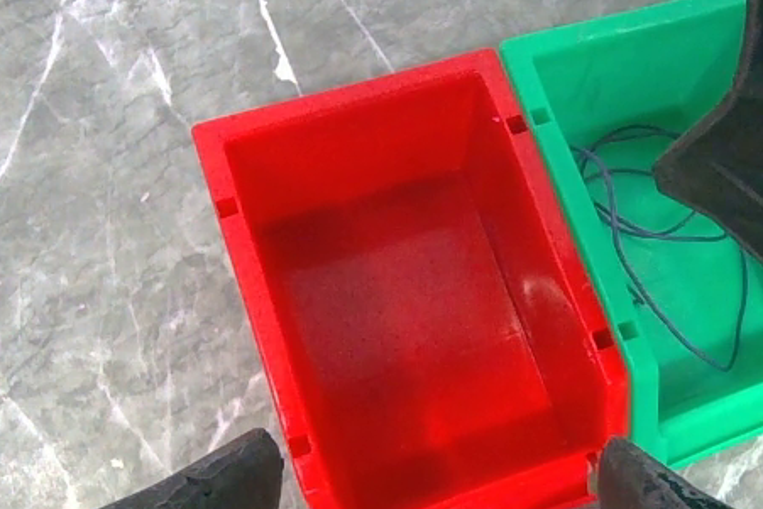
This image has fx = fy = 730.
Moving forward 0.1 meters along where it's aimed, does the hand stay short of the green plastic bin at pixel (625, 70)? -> Yes
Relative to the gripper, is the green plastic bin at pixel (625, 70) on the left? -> No
